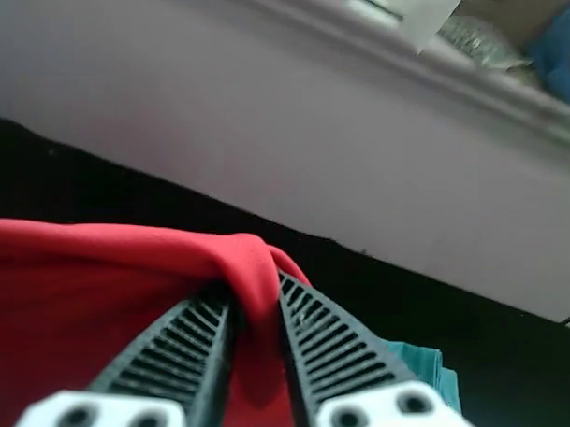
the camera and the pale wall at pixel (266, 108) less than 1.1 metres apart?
yes
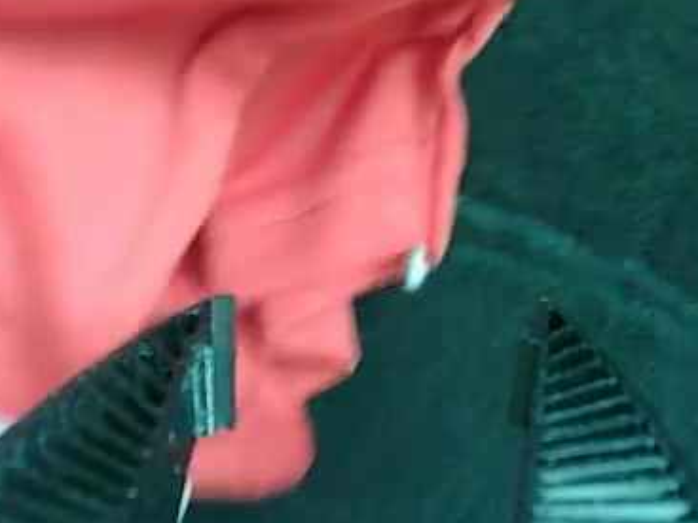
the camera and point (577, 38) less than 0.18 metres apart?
yes
